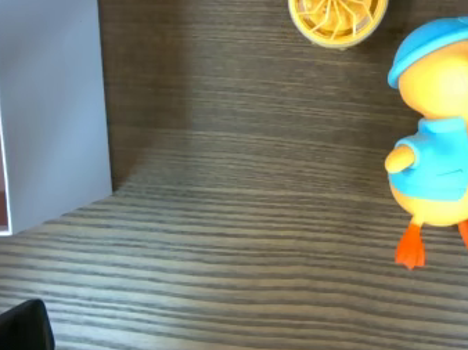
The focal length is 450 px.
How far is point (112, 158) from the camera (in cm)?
29.1
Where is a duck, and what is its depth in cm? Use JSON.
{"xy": [452, 75], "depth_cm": 20.5}
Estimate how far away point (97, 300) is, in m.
0.307
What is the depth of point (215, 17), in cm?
26.8
